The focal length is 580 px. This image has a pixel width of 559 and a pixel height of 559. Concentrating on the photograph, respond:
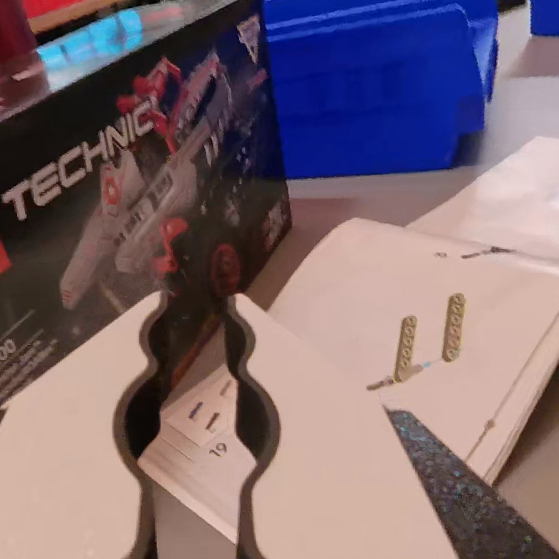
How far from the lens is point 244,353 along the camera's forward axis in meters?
0.116

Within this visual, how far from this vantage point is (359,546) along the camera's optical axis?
7.1 centimetres

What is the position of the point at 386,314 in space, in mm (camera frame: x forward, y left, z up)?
(259, -43, -18)

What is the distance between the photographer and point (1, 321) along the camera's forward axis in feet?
0.559

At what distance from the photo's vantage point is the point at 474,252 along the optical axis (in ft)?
0.875

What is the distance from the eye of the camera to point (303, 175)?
18.49 inches

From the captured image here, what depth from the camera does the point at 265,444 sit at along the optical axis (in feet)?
0.304

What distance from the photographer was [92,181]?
20.9 cm

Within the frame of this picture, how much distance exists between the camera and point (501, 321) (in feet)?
0.763

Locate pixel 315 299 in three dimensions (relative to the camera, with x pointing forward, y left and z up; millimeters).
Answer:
(283, -14, -13)

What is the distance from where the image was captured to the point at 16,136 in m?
0.177
